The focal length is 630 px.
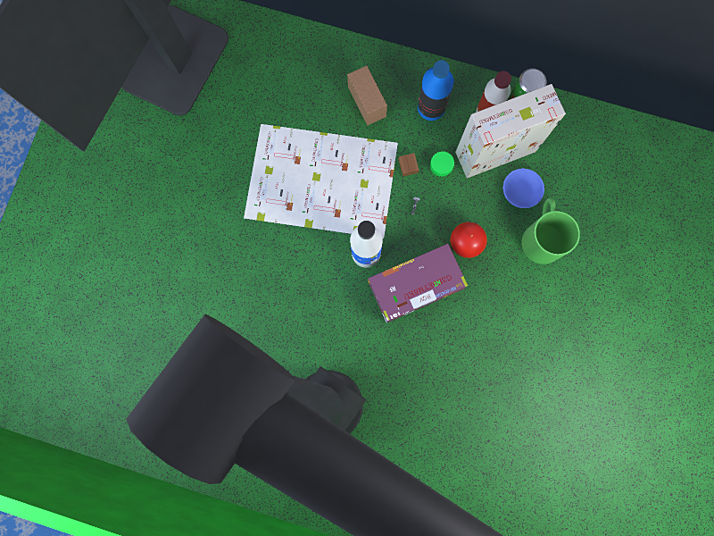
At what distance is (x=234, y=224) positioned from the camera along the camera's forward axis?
1315 mm

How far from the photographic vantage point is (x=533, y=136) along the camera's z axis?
47.07 inches

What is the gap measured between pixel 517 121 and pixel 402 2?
0.668 metres

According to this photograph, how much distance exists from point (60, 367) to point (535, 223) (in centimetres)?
99.3

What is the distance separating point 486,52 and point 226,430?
1.475m

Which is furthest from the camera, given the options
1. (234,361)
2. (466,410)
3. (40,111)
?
(466,410)

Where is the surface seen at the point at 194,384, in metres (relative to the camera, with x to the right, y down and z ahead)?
(-0.137, 0.098, 0.529)

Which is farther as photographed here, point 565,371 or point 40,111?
point 565,371

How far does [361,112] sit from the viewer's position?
4.412 feet

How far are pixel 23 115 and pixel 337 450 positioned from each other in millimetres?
2283

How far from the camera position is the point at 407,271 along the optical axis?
1233 mm

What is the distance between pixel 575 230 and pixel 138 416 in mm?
933

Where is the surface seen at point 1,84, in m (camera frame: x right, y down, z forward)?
(-0.523, -0.270, 0.922)

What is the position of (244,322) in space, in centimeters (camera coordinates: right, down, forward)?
(-23.1, 11.2, 128.3)

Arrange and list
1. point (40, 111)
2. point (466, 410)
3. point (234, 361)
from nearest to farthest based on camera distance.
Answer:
point (234, 361) → point (40, 111) → point (466, 410)

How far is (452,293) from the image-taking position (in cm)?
125.3

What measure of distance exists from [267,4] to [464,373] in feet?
4.045

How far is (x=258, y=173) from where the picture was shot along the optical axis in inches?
52.43

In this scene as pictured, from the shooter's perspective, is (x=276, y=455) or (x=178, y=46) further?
(x=178, y=46)

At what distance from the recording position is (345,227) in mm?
1311

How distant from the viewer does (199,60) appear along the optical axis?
1.364 metres

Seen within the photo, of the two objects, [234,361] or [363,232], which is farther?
[363,232]

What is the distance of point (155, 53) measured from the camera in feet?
4.488
